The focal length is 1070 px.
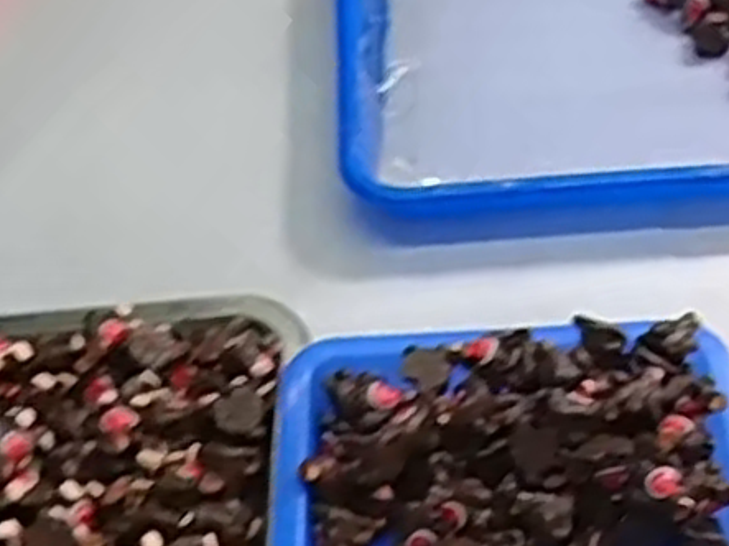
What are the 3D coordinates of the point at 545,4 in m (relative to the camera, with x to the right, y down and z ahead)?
(0.104, -0.150, 0.625)

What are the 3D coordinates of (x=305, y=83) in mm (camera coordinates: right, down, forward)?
(-28, -94, 573)

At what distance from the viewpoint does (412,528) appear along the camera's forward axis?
374mm

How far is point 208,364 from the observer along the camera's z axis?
43.3 cm

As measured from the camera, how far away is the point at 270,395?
1.381ft

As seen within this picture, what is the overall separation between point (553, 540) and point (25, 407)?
205 millimetres

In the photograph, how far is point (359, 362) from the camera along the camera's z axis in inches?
16.69

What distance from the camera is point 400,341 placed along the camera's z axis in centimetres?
42.1

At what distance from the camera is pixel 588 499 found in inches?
14.70

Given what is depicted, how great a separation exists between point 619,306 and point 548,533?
133mm

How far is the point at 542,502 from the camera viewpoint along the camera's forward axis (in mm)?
362

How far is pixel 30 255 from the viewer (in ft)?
1.763

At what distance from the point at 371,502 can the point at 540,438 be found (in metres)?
0.065

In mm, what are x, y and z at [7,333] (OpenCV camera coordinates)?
(-143, 27, 462)

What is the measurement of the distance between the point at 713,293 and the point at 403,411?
0.149m

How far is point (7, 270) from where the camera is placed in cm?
53.6
